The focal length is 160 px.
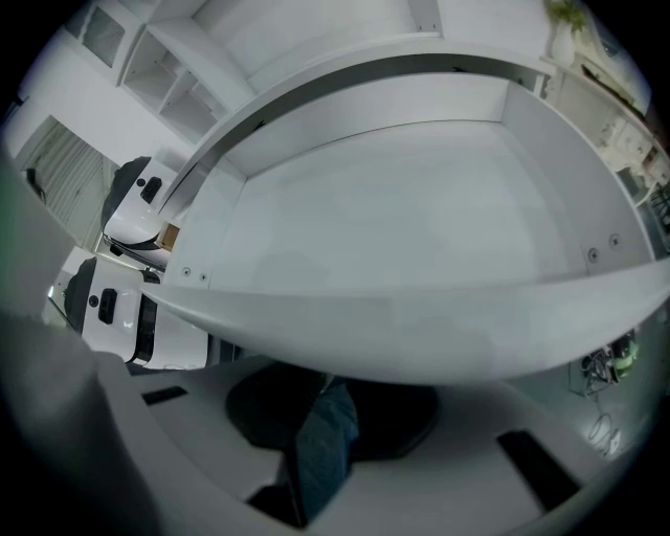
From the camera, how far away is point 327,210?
193 millimetres

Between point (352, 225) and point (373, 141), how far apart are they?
0.509ft

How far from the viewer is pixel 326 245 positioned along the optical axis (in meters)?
0.17

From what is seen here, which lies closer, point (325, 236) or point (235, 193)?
point (325, 236)

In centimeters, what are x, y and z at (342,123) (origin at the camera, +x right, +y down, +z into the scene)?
(1.5, -23.5, 20.3)

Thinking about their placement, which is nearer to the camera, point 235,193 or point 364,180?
point 364,180

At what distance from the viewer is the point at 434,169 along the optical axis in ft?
0.51

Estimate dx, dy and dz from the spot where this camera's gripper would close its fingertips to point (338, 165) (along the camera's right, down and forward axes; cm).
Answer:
(1.4, -20.4, 10.4)

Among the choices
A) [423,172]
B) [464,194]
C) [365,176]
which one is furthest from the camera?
[365,176]

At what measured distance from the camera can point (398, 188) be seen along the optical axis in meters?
0.17

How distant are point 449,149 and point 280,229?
261 millimetres

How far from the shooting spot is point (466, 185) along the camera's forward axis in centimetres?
13.6

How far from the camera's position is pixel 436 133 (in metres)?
0.17

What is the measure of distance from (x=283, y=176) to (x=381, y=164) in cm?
17.3

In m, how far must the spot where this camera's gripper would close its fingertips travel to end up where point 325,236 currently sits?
0.11

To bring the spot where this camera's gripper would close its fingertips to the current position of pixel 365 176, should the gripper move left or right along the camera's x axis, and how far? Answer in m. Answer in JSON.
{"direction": "right", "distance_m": 0.049}

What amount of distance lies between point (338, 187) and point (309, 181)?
5.7cm

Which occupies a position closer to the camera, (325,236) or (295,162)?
(325,236)

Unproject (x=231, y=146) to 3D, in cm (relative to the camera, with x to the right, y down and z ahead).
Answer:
(-20.8, -24.9, 24.2)

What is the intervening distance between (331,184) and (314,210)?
1.82 inches

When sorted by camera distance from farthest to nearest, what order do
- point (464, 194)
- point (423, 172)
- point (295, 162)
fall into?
point (295, 162)
point (423, 172)
point (464, 194)

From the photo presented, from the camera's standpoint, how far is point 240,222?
0.866ft

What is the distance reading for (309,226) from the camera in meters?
0.19

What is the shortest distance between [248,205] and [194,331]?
3.125 feet

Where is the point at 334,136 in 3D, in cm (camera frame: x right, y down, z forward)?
(0.1, -22.6, 22.7)

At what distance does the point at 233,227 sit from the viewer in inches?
10.57
